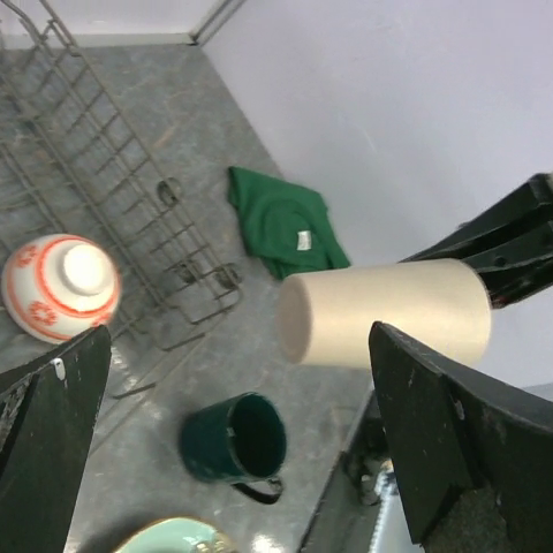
How much is the width of the glossy dark green mug at (212, 446) in centimeters? A rough figure will do. Write numbers in words. Answer: Twelve centimetres.
farther from camera: the dish rack at (5, 146) or the tall beige cup at (433, 300)? Answer: The dish rack.
Depth to the glossy dark green mug at (212, 446), please. (Unit: centimeters) A rough figure will do. Write numbers in words. Answer: Forty-five centimetres.
How far apart are the tall beige cup at (433, 300) and the red-and-white patterned bowl at (61, 290) in real space, point to point in centimeters? A rough figure will do. Write numbers in words. Answer: Thirty-one centimetres.
Based on this photo, what's the distance between the dish rack at (5, 146) and the glossy dark green mug at (212, 446) in centimeters? A rough figure will do. Write numbers in words. Answer: Thirty-nine centimetres.
